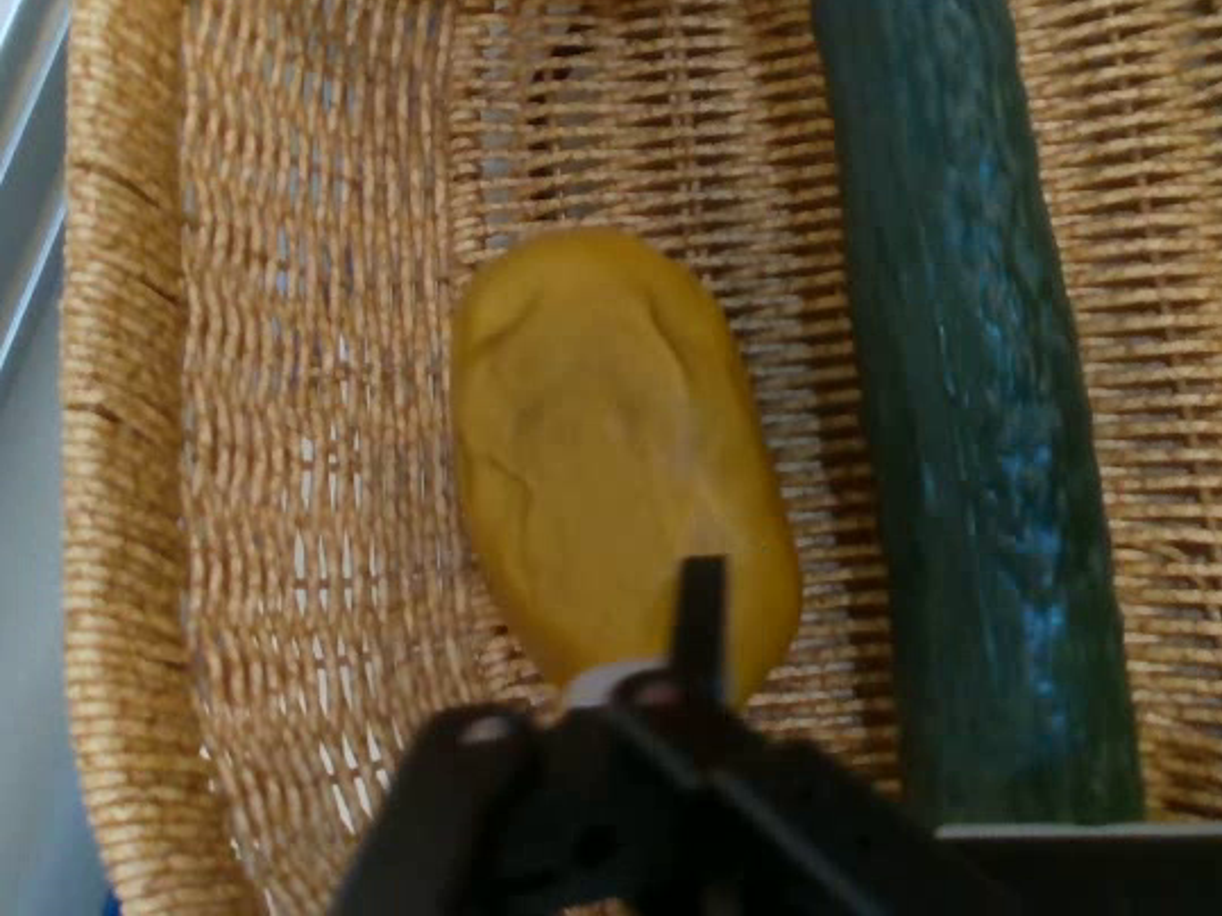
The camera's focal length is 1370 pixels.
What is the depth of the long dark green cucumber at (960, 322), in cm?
22.0
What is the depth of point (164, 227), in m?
0.24
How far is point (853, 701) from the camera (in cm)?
25.7
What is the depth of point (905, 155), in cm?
22.4
